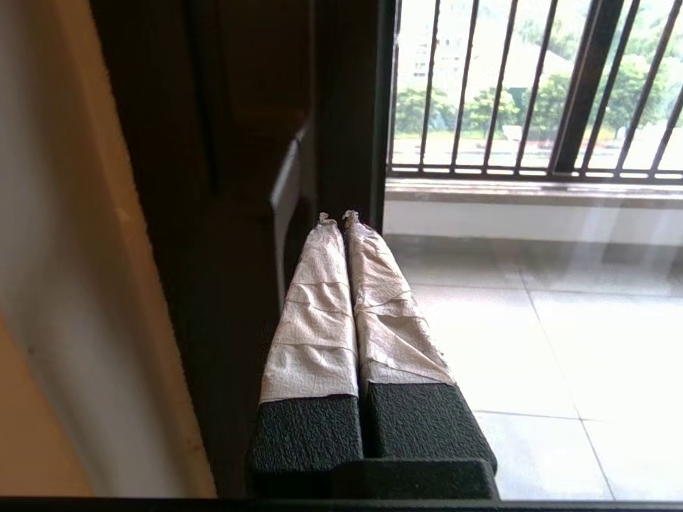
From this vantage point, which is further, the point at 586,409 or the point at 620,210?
the point at 620,210

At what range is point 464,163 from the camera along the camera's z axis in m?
2.222

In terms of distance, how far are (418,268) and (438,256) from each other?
0.477 ft

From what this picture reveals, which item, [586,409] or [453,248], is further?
[453,248]

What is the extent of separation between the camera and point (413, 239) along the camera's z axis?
2.243 m

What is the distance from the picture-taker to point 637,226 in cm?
210.8

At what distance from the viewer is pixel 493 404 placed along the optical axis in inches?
59.99

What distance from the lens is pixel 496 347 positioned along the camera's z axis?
5.700 ft

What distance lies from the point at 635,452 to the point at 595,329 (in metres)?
0.537

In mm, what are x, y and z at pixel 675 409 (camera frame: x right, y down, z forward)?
(1043, 482, 1538)

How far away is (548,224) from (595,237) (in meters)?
0.220

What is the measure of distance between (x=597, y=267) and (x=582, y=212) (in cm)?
24.5

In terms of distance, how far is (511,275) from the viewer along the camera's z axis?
2.076 metres

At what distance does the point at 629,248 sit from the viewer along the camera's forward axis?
7.168 feet

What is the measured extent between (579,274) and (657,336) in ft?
1.225

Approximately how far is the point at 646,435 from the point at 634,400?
131mm

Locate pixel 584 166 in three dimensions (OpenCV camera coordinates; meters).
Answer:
(1.100, -0.407, 2.216)

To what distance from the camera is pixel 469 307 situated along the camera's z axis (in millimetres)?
1911

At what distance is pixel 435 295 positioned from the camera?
6.439 feet

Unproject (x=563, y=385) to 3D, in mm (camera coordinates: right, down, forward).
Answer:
(730, 431, 1597)
